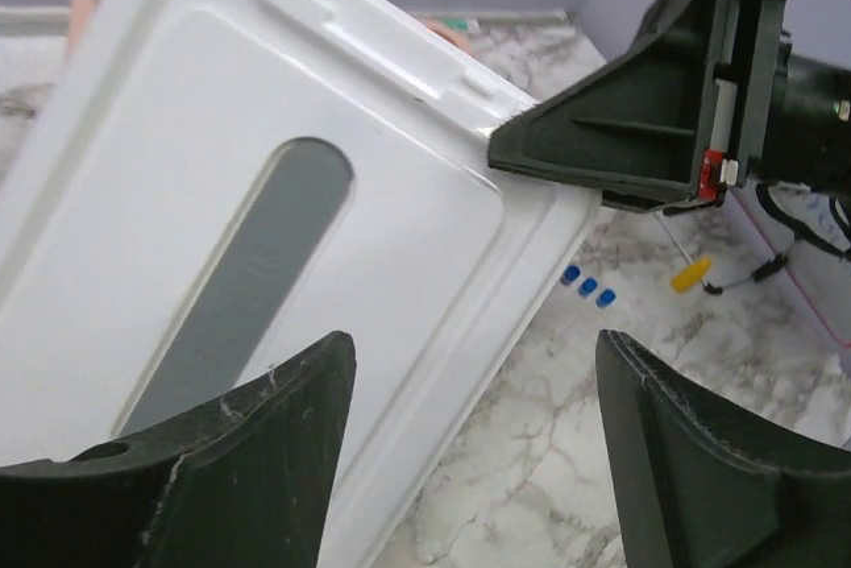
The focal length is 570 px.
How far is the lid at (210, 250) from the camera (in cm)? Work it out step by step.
Real span: about 20.7 cm
Edges: (22, 151), (478, 392)
Span in pixels = sqrt((478 - 22)^2 + (392 - 151)^2) = 516 px
Distance = focal length * real span / span in pixels = 570 * 20.7 / 516 = 22.9 cm
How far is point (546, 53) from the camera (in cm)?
84.0
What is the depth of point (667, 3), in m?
0.254
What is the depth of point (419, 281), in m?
0.244
